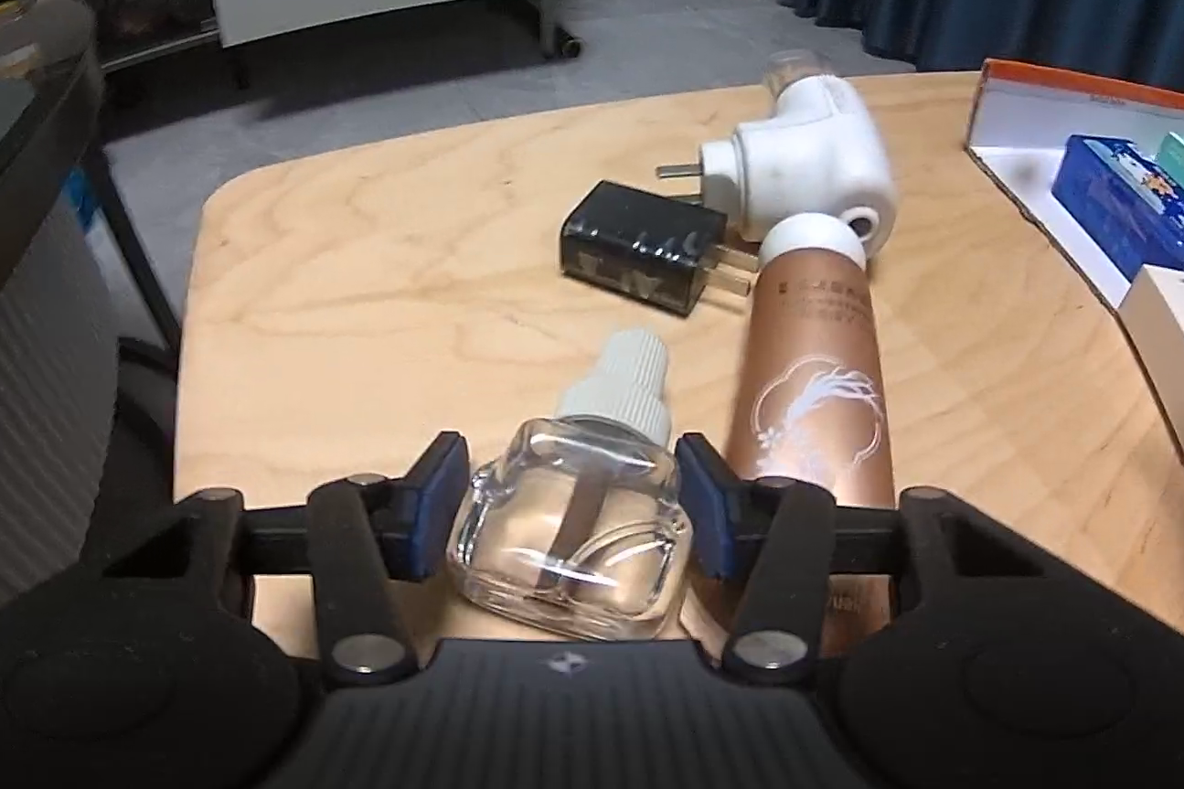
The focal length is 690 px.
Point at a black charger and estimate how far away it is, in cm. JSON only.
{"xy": [643, 245], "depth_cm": 21.1}
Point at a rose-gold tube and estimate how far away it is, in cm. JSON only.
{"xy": [814, 384], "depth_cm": 15.6}
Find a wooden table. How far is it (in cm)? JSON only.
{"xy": [410, 300], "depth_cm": 22.4}
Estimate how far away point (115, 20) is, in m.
0.967
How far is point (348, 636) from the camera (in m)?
0.061
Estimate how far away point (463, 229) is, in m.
0.252
